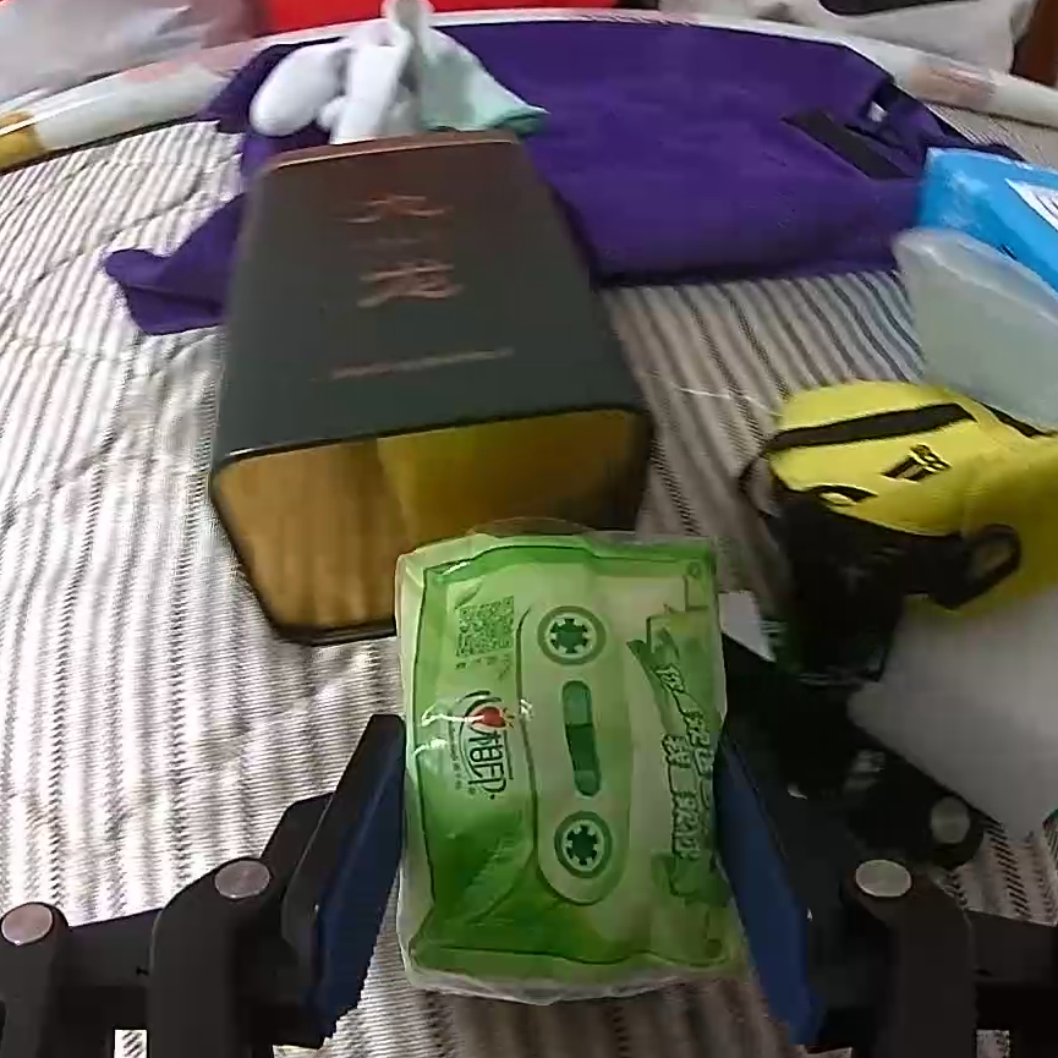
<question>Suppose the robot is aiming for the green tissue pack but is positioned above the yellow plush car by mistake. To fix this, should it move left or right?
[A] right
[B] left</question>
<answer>B</answer>
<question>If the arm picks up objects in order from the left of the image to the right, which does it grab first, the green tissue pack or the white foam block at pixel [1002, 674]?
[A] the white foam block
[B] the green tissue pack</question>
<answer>B</answer>
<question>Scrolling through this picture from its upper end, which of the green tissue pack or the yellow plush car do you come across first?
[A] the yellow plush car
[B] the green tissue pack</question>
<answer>A</answer>
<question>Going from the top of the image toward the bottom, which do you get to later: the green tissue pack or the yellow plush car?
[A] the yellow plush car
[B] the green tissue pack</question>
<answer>B</answer>
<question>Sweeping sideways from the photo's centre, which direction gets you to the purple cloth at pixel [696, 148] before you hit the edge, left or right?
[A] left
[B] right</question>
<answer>B</answer>
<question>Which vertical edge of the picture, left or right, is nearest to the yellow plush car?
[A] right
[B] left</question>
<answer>A</answer>
